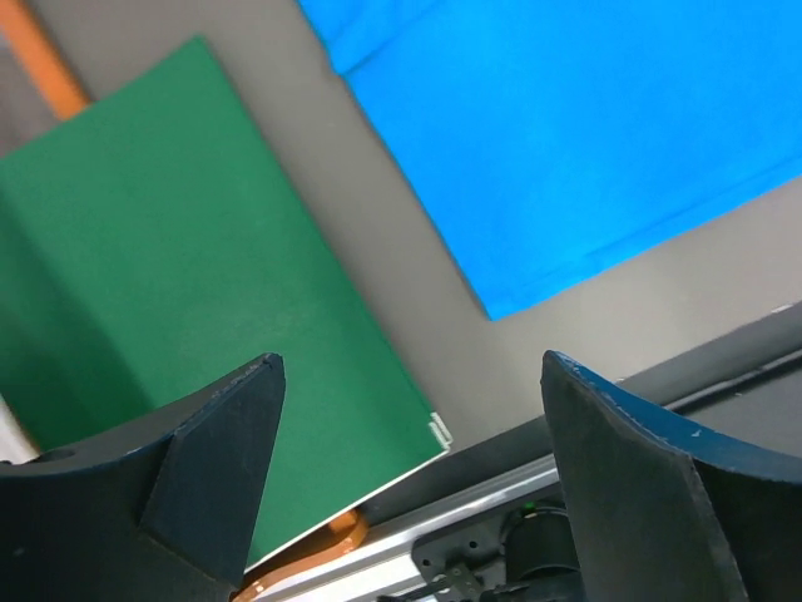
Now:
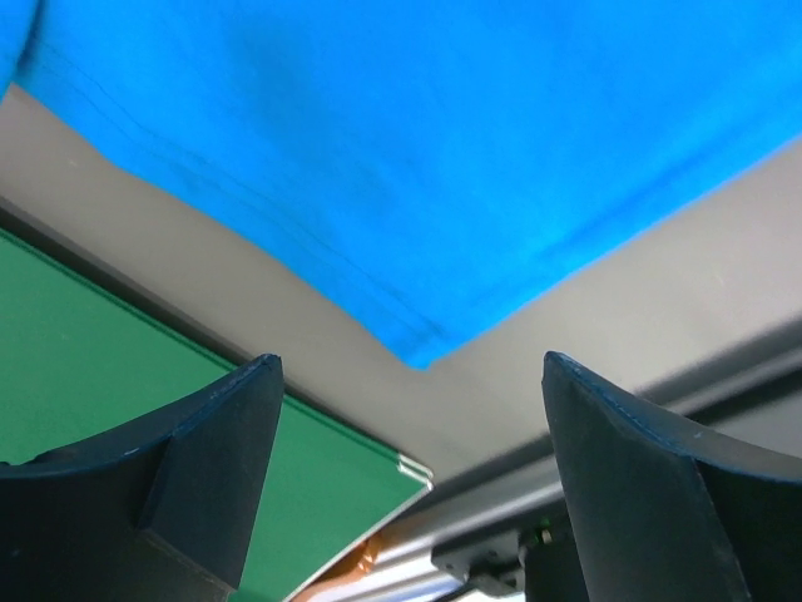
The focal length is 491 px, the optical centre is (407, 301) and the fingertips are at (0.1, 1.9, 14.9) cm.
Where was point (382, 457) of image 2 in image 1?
[422, 409]
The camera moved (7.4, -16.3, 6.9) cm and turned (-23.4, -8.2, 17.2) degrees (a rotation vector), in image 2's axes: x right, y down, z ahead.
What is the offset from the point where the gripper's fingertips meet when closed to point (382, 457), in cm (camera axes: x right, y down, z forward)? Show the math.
Same point in image 1: (422, 409)
Lens distortion: small
Without the rotation = (422, 409) rotated by (23.4, 8.2, -17.2) degrees = (494, 188)
Shift in y = 188 - 457 = -269 px
Pixels from centre = 188 - 301 = -113 px
Depth = (focal length × move down - pixels from centre × move ahead) / shift = (491 × (-16.3) - (-113) × 6.9) / (-269) = (-8003.3 - (-779.7)) / (-269) = -7223.6 / (-269) = 26.9 cm
Right of the camera = (x - centre x) × depth / focal length = (382 - 407) × 26.9 / 491 = -1.4 cm
Down from the camera = (y - centre y) × depth / focal length = (457 - 301) × 26.9 / 491 = 8.5 cm
Offset = (right, down, depth) - fingertips = (-1.4, 8.5, 26.9) - (0.1, 1.9, 14.9) = (-1.5, 6.6, 12.0) cm
Is that point where the fingertips would close? no
